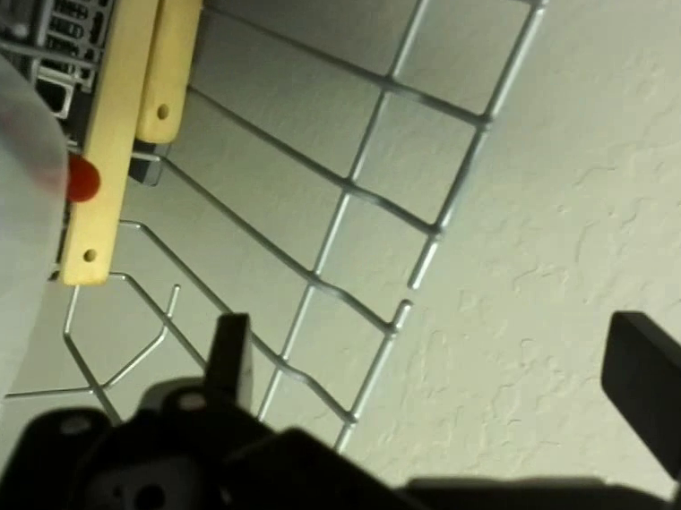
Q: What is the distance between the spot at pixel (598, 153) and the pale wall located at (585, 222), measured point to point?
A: 34 mm.
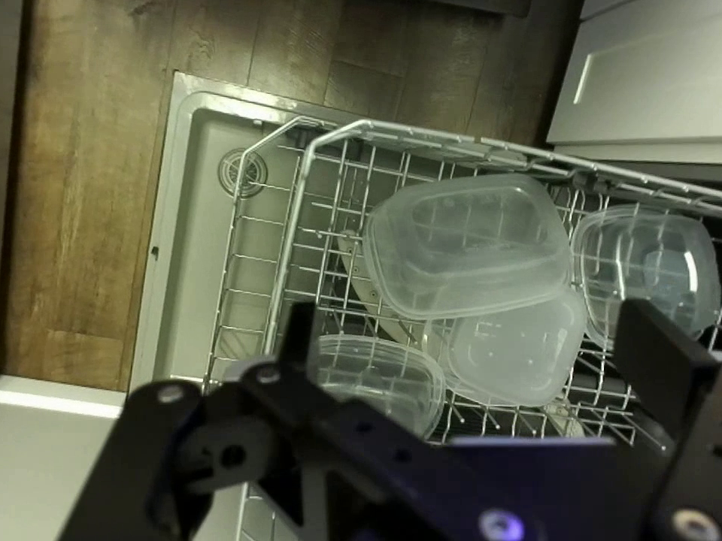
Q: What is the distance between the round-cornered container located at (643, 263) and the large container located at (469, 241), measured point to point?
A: 204 mm.
